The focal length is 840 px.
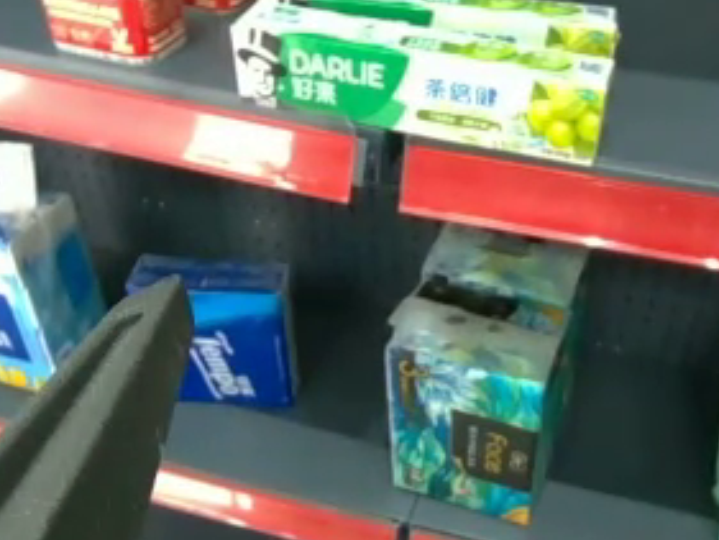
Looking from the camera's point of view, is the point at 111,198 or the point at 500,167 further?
the point at 111,198

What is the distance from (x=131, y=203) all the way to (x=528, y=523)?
61.3cm

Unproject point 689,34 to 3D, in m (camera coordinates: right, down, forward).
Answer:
(0.245, -0.174, 0.617)

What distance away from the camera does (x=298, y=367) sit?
3.049 ft

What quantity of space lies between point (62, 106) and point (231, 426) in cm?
39.7

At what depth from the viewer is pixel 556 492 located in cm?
77.4

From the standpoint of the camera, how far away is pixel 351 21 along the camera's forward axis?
0.517 meters

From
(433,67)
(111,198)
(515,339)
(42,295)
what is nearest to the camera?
(433,67)

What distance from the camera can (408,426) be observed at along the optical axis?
0.721 m

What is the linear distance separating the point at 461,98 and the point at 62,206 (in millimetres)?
502

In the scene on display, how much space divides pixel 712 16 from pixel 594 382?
0.401m

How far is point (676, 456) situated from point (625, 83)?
1.368 ft

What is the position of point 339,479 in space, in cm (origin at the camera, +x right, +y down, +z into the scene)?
(-1.7, 20.3, 80.6)

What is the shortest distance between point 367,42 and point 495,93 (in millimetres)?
78

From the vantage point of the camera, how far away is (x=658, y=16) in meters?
0.642

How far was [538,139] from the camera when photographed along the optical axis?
0.481 m

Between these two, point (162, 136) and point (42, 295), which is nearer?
point (162, 136)

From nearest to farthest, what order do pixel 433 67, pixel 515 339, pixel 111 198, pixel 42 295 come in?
pixel 433 67
pixel 515 339
pixel 42 295
pixel 111 198

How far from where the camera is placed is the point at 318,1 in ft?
1.780

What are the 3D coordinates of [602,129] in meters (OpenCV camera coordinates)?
(0.148, -0.084, 0.506)

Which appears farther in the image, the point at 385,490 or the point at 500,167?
the point at 385,490

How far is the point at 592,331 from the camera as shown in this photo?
928mm

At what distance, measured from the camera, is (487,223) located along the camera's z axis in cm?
50.4
